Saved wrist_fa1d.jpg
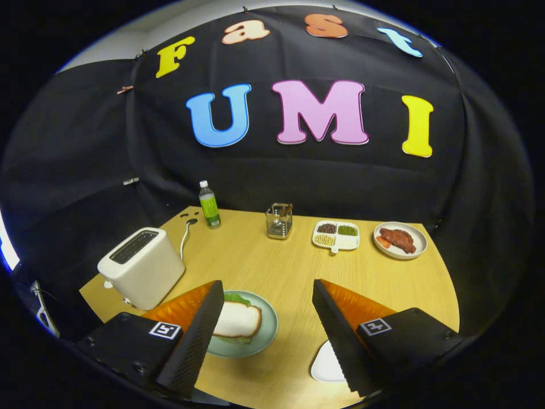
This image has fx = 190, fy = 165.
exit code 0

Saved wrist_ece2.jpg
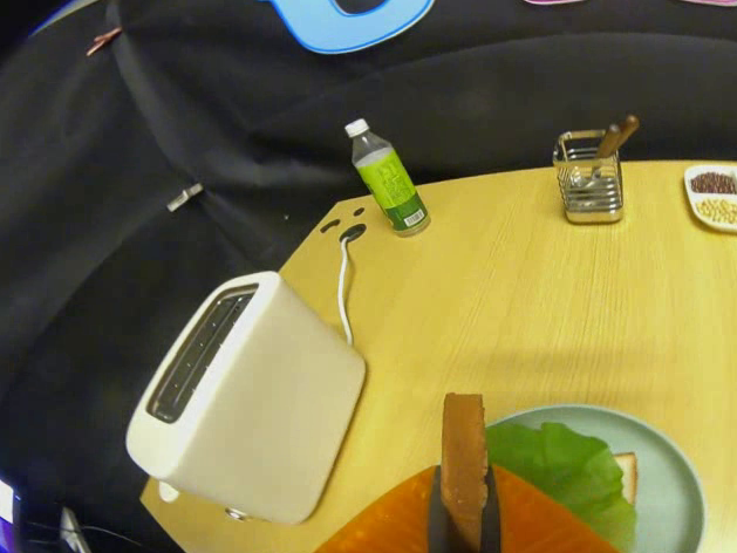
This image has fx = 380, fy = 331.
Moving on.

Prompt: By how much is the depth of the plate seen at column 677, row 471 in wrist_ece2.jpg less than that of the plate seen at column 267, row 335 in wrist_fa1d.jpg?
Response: 11.4 cm

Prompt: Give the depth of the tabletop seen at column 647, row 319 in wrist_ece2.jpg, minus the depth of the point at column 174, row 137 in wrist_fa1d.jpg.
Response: -55.0 cm

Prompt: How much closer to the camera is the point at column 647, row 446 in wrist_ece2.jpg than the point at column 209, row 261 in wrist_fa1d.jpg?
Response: 34.9 cm

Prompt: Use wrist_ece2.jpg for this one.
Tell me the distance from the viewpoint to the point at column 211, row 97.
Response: 78.5 cm

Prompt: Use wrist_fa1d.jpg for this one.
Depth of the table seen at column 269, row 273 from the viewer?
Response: 46.8 cm

